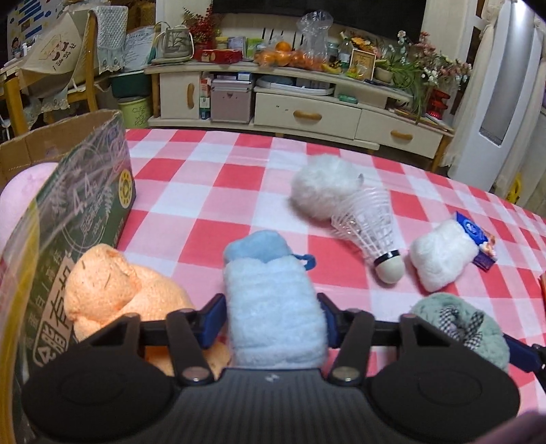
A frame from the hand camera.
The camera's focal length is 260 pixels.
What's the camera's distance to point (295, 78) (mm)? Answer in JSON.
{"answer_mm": 1036}
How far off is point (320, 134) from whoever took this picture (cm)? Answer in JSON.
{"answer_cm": 115.1}
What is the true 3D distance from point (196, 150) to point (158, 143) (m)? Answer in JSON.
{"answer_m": 0.067}
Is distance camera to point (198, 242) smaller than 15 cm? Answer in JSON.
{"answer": false}
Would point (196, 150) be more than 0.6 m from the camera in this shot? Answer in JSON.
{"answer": false}
